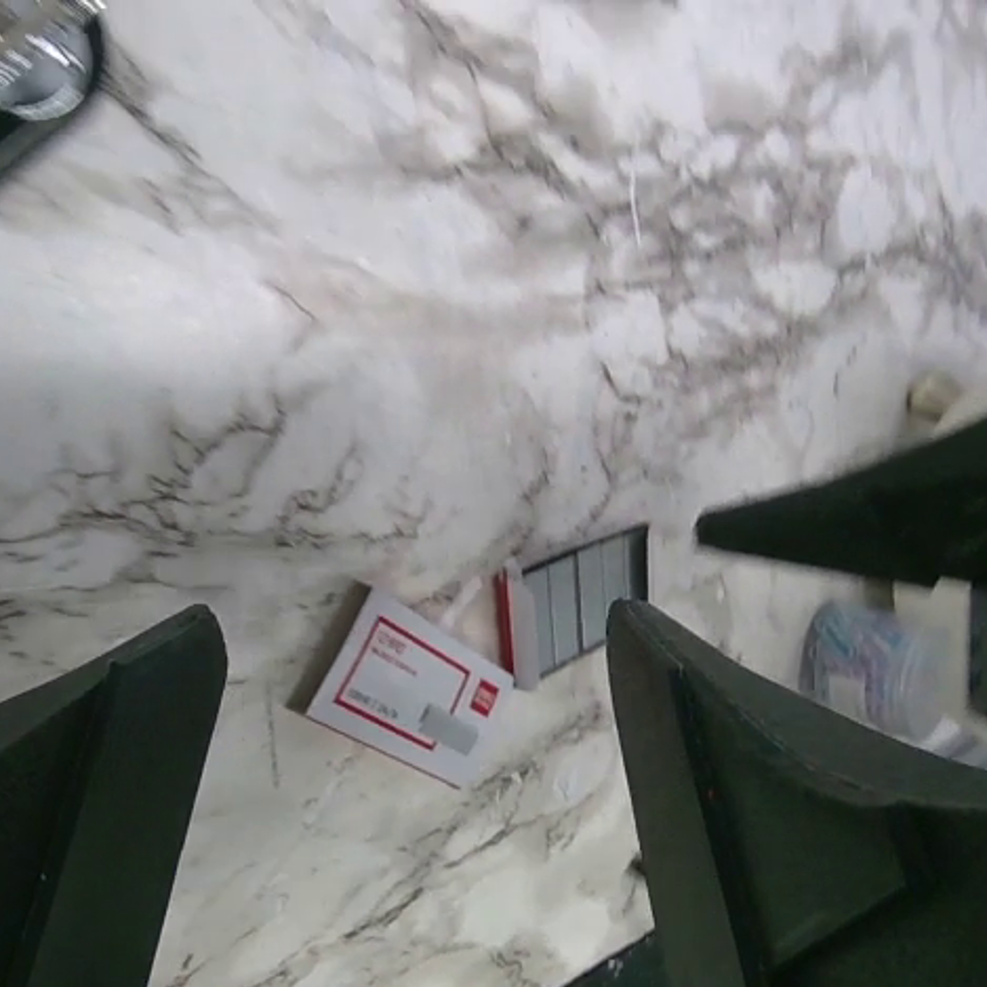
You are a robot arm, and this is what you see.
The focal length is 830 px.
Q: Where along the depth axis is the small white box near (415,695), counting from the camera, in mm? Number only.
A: 243
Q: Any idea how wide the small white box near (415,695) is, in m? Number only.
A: 0.040
